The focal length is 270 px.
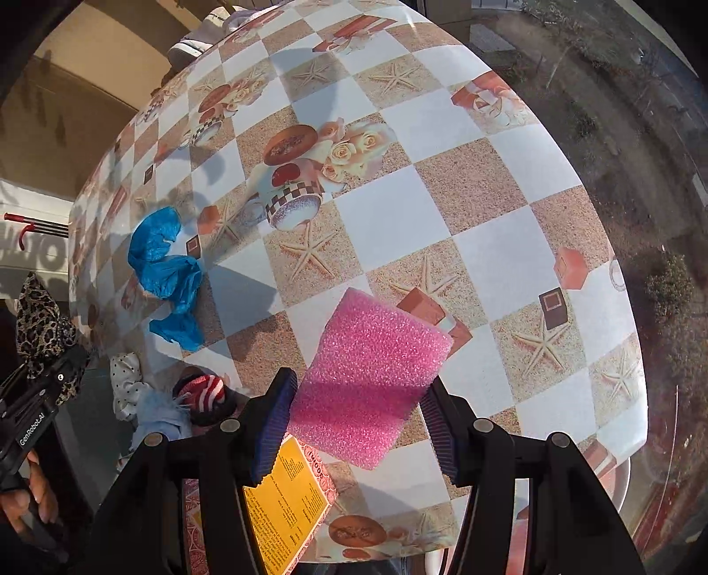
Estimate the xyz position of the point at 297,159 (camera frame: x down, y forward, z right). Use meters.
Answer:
(-0.123, 0.207, -0.051)

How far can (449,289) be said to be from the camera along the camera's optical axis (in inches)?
6.95

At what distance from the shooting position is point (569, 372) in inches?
5.90

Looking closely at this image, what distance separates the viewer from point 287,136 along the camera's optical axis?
210 millimetres

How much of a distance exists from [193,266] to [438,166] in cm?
21.8

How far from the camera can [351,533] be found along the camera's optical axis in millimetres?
180

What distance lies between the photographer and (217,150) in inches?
9.10

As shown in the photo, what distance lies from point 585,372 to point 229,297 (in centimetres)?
29.5

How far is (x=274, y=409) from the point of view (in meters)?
0.083

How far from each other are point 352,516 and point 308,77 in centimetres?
42.2

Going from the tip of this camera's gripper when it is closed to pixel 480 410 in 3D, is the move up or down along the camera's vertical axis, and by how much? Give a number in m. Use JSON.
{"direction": "down", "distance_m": 0.039}

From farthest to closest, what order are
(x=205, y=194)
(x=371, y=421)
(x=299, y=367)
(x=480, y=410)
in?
(x=205, y=194)
(x=299, y=367)
(x=480, y=410)
(x=371, y=421)

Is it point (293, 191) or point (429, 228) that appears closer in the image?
point (429, 228)

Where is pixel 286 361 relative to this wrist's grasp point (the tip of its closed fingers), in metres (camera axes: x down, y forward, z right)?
(0.009, 0.074, -0.056)

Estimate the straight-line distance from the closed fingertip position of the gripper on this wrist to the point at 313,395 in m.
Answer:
0.033

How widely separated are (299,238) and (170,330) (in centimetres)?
14.4

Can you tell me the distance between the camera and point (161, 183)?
0.252m

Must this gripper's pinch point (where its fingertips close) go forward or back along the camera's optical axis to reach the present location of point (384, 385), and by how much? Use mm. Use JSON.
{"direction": "back", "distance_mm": 29}

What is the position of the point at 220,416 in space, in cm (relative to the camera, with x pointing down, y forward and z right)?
(9.5, 19.2, -11.4)

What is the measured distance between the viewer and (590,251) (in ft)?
0.484

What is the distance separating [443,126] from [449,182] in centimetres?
5.3

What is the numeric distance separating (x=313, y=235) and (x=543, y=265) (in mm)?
171

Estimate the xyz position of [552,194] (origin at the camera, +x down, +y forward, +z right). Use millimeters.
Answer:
(-82, 156, 148)

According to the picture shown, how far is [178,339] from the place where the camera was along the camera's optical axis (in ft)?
0.671

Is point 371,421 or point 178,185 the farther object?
point 178,185

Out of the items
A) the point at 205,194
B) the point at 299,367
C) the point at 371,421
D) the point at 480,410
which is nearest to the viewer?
the point at 371,421

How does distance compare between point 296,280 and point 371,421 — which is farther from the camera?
point 296,280
